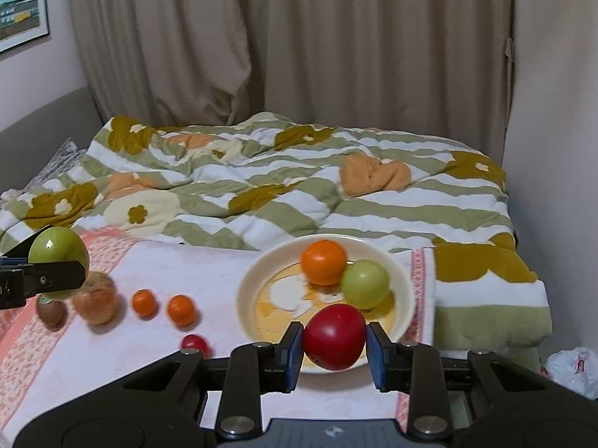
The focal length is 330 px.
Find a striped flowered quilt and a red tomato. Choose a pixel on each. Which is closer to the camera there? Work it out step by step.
Striped flowered quilt: at (258, 182), depth ~ 98.6 cm
Red tomato: at (334, 335), depth ~ 13.0 cm
Compare the depths: 13.0 < 98.6
Answer: red tomato
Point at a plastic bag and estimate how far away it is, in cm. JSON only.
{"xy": [576, 369], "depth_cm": 52.5}
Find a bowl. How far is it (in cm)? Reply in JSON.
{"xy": [273, 280], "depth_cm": 40.9}
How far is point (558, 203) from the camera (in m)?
0.760
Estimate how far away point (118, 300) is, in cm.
39.4
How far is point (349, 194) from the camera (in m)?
0.911
